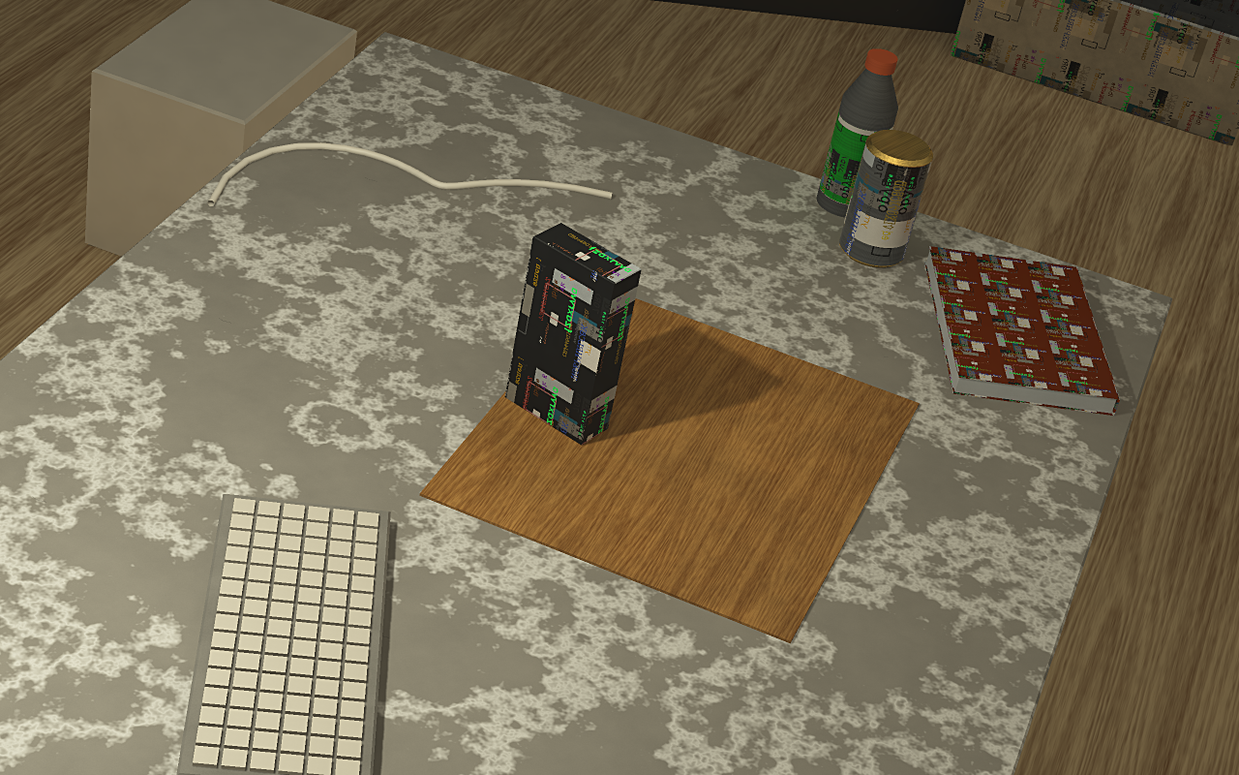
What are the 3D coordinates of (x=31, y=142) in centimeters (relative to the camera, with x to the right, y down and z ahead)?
(-92.2, -38.3, 353.7)

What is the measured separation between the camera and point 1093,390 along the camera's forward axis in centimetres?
206.0

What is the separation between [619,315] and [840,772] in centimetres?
42.2

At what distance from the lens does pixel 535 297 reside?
185.6 cm

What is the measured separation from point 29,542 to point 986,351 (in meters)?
0.890

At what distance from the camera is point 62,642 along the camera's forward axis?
63.00 inches

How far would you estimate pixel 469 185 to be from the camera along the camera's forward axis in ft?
7.199

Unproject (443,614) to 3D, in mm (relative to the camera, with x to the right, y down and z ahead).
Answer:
(-132, 170, 1693)

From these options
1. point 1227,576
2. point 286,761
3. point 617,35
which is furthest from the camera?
point 617,35

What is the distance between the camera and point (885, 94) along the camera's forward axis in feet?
7.245

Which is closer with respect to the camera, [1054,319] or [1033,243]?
[1054,319]

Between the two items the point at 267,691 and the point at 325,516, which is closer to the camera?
the point at 267,691

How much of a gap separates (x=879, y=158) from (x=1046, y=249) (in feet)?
5.699

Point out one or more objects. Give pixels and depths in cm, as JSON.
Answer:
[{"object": "can", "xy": [886, 198], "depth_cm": 215.9}, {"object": "book", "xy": [1019, 331], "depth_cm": 212.0}]

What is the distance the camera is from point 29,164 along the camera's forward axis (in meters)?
3.486

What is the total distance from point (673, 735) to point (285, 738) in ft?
0.926

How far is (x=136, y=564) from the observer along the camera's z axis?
66.14 inches

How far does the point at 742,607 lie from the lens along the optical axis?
1.755m
